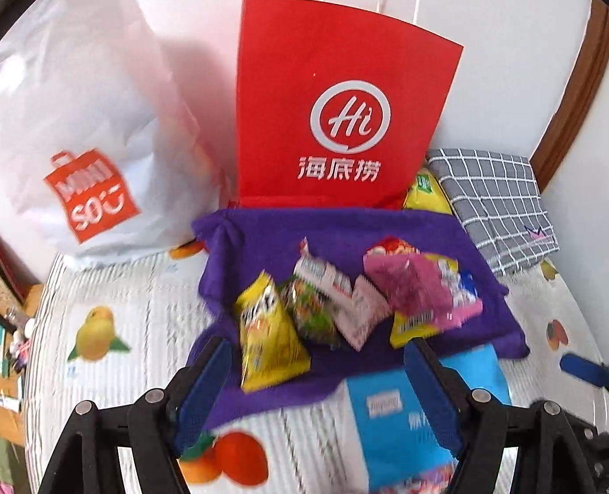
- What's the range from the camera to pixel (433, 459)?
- About 13.1 centimetres
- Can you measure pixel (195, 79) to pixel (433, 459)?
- About 44.8 centimetres
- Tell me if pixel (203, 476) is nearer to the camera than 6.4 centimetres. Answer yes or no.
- No
